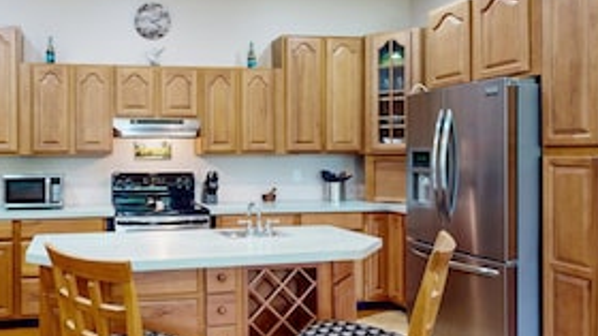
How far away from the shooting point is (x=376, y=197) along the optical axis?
5.22 metres

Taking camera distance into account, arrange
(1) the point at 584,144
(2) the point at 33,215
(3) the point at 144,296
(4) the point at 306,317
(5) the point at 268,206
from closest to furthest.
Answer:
(3) the point at 144,296, (4) the point at 306,317, (1) the point at 584,144, (2) the point at 33,215, (5) the point at 268,206

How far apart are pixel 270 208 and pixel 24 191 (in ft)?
6.95

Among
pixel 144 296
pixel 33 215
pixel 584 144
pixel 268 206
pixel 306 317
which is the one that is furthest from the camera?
pixel 268 206

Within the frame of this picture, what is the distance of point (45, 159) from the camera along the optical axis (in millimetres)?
4379

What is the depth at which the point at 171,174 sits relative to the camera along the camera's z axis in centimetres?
471

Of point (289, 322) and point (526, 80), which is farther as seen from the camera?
point (526, 80)

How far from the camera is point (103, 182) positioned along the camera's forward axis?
14.9 feet

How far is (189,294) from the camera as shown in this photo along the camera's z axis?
235 cm

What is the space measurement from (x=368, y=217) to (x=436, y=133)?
1.21 meters

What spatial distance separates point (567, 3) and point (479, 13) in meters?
0.60

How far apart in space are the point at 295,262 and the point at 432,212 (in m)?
1.87

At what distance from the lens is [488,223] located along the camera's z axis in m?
3.54

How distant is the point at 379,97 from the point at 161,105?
1.94m

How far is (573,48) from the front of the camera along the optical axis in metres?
3.23

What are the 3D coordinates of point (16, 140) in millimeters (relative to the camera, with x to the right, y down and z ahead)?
(-2327, -226, 3951)

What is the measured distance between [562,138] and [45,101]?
3544mm

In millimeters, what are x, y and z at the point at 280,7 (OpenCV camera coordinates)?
(-228, -1554, 5225)

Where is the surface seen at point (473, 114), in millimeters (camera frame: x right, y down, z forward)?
(985, -333, 3615)

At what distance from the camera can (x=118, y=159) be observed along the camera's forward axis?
4.59m

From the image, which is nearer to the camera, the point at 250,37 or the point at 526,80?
the point at 526,80

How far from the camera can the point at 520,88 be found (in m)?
3.42

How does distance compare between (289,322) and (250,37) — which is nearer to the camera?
(289,322)
